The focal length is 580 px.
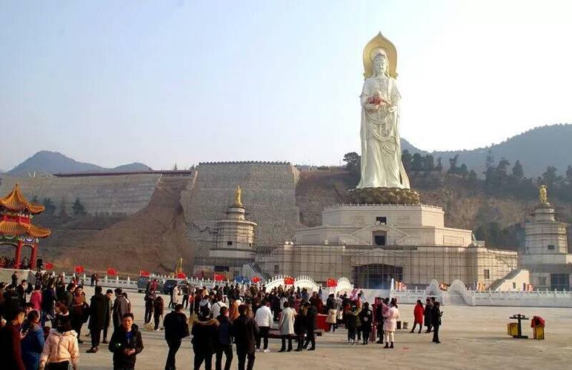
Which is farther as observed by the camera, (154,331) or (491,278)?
(491,278)

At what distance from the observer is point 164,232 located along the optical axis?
56344 mm

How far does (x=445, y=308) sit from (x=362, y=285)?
42.1 feet

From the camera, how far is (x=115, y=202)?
62469 millimetres

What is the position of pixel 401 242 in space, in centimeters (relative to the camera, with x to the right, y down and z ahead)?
(714, 356, 3578)

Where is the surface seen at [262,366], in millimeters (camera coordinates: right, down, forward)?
(-357, 2783, 8836)

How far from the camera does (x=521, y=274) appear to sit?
33.8m

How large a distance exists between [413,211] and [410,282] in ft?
16.7

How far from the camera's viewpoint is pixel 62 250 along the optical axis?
52.6m

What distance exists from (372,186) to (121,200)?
32864mm

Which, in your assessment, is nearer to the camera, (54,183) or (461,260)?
(461,260)

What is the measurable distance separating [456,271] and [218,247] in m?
17.5

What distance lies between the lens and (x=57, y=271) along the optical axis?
44.7 metres

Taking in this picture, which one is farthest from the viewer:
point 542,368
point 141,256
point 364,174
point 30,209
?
point 141,256

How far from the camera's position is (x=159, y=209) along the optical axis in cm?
5947

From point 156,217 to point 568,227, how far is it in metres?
43.6

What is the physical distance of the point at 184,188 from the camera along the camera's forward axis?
63031mm

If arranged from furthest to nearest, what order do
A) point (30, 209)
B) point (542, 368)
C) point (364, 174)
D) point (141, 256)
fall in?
point (141, 256) > point (364, 174) > point (30, 209) > point (542, 368)

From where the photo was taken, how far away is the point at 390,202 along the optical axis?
38.3 metres

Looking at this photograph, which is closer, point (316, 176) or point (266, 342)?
point (266, 342)

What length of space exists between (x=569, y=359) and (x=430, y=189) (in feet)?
197

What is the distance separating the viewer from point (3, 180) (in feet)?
221

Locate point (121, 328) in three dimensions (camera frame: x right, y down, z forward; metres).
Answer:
(-1.85, 1.62, 6.47)
